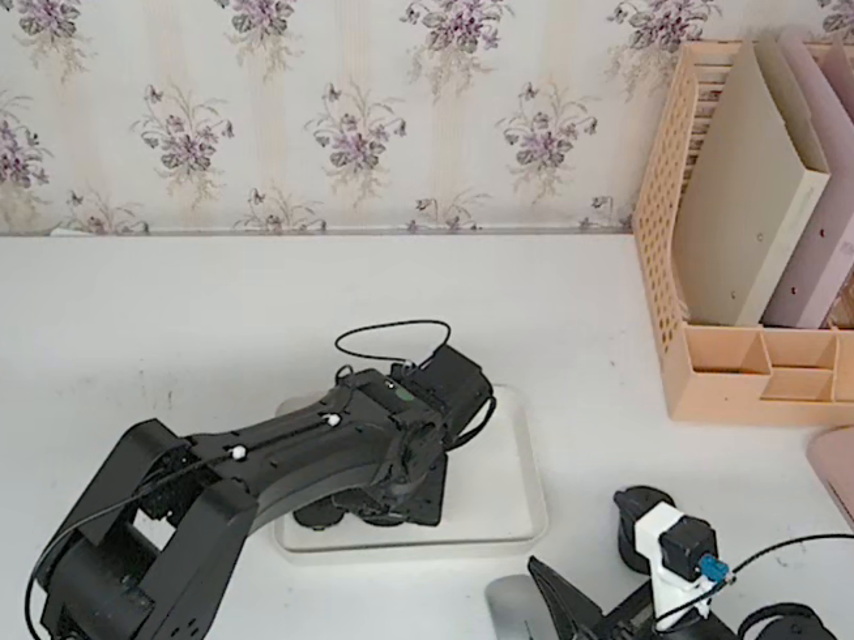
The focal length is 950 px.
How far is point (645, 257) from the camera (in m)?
1.200
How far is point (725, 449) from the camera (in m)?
1.021
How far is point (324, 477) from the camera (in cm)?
64.4
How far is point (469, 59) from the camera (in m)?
1.099
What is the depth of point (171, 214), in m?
1.240
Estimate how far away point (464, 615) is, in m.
0.913
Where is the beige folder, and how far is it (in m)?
(748, 187), 1.018 m
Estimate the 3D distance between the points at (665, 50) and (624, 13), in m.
0.068
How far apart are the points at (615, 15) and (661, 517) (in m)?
0.625
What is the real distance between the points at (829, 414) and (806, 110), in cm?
32.7
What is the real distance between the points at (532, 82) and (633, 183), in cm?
20.1
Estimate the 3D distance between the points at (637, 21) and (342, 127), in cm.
36.0
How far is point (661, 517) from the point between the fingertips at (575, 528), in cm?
11.4
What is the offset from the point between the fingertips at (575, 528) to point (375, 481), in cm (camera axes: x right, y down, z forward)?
-16.0, -4.9, -7.0
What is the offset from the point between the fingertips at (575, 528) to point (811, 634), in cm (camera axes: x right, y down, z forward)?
11.9, 3.5, -15.4
